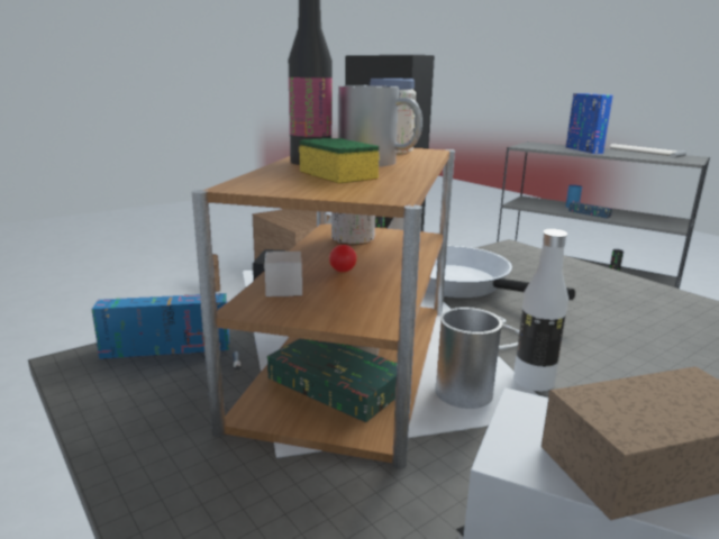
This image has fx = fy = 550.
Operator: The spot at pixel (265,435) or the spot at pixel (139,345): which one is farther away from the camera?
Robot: spot at pixel (139,345)
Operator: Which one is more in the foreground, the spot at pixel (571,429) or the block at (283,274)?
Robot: spot at pixel (571,429)
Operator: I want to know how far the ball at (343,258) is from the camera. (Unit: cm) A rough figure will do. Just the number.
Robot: 77
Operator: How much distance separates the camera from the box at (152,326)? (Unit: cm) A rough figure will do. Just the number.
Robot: 86
